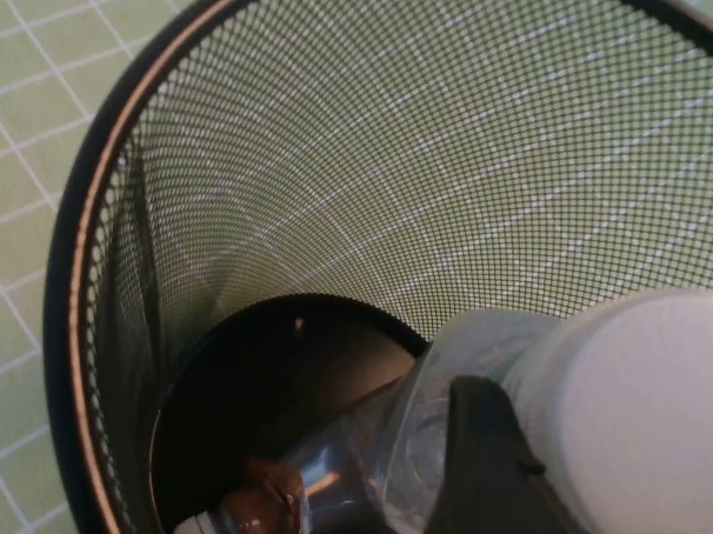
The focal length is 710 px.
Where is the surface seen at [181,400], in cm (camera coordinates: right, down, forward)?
(-9.3, 7.1, 37.8)

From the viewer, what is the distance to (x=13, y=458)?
1.179ft

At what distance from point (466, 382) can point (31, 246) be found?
364 mm

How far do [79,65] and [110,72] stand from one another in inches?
0.76

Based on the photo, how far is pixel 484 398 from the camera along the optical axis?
10.1 centimetres

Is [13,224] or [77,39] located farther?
[77,39]

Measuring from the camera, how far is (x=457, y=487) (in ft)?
0.25

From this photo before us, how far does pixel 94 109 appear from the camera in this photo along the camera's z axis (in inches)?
18.07

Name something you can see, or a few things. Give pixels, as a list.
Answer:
- brown neck wrap (262, 512)

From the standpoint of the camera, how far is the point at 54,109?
1.474 feet

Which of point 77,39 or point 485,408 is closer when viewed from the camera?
point 485,408

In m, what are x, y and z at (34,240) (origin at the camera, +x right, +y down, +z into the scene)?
(-0.185, -0.015, 0.412)

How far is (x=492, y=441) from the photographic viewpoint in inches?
3.47

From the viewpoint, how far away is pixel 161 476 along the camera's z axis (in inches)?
14.15

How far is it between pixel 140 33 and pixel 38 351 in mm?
231

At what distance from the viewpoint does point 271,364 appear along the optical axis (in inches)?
15.64

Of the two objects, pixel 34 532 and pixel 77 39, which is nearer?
pixel 34 532

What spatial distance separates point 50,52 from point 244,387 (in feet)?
0.85
